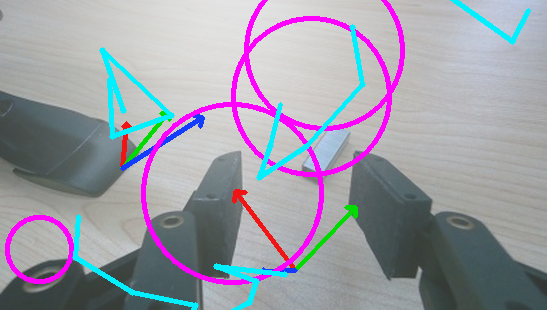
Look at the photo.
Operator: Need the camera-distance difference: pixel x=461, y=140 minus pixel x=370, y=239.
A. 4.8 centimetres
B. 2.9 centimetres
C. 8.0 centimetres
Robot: C
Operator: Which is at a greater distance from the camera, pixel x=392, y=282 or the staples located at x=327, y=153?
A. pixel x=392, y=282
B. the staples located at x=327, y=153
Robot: B
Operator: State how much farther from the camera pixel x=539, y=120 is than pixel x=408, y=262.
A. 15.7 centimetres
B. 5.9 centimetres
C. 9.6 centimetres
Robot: C
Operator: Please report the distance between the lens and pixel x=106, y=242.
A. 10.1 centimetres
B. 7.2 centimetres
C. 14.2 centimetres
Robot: C
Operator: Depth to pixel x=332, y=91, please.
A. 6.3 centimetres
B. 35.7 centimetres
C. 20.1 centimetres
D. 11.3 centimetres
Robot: C
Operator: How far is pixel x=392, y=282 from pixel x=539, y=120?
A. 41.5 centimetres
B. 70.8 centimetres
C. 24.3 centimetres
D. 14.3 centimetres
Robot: D
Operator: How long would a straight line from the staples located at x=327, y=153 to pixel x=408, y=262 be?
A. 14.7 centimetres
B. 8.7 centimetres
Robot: B
